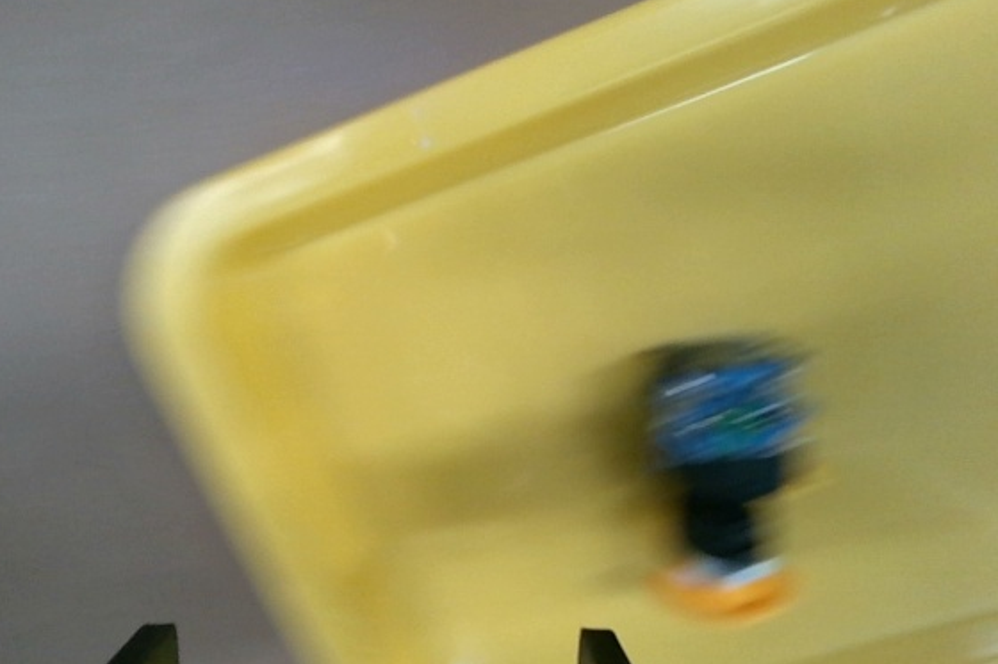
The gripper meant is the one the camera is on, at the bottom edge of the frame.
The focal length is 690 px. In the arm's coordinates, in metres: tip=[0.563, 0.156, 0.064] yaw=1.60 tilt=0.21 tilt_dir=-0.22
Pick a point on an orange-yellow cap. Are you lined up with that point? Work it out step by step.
Orange-yellow cap: pixel (724, 593)
Spot straight below the gripper: (407, 514)
Gap right in the image ~ 0.095 m
Gap up in the image ~ -0.011 m
Image right, in the arm's axes = (cos(yaw), sin(yaw)) = (cos(1.60), sin(1.60)) = (-0.029, 1.000)
Image up, in the arm's axes = (-sin(yaw), cos(yaw)) = (-1.000, -0.029)
Move = gap right * image right + gap up * image up = 0.095 * (-0.029, 1.000) + (-0.011) * (-1.000, -0.029) = (0.008, 0.095) m
Goal = tip + move = (0.563, 0.156) + (0.008, 0.095) = (0.571, 0.251) m
Distance to move = sqrt(0.008**2 + 0.095**2) = 0.095 m
Lined up (within 0.02 m)? 0.095 >= 0.02, so no
